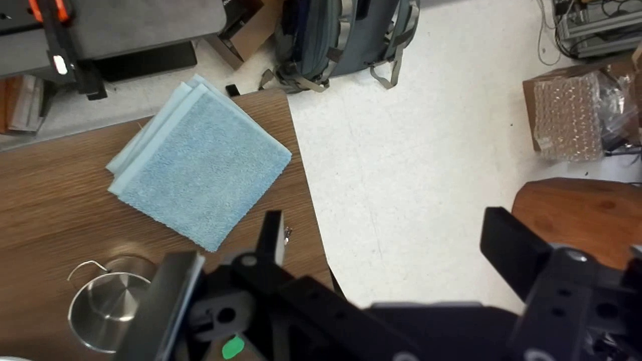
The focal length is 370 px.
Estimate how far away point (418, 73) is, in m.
1.340
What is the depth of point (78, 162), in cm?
43.8
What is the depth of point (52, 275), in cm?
44.6
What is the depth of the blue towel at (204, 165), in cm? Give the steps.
Physical size ≈ 17.1 cm
Edge pixels: (160, 221), (246, 114)
Size in the image = √((246 - 160)² + (221 - 114)²) = 137 px
Distance from the camera = focal length × physical size / size in the image = 370 × 17.1 / 137 = 46.2 cm
